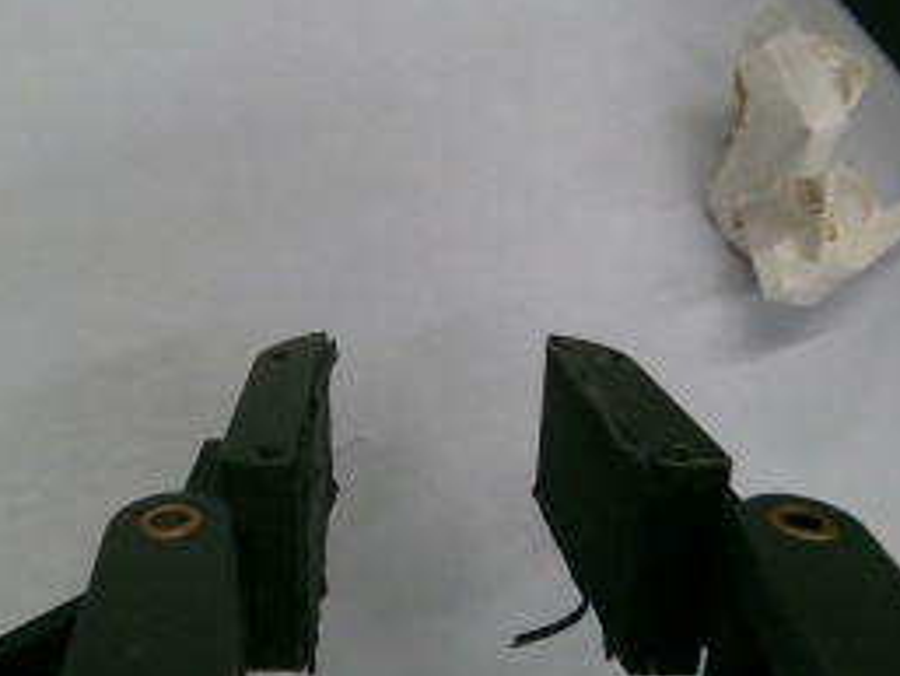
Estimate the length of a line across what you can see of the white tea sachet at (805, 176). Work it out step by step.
Actual size: about 4.6 cm
Endpoints: (747, 48), (850, 274)
Size in pixels = sqrt((850 - 747)^2 + (274 - 48)^2) = 248 px
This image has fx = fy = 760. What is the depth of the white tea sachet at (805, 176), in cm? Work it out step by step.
Depth = focal length * actual size / size in pixels = 760 * 4.6 / 248 = 14.1 cm
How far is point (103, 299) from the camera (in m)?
0.14
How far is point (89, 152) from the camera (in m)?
0.15
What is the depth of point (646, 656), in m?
0.07
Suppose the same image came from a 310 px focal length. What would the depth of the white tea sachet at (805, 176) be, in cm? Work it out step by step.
Depth = focal length * actual size / size in pixels = 310 * 4.6 / 248 = 5.8 cm
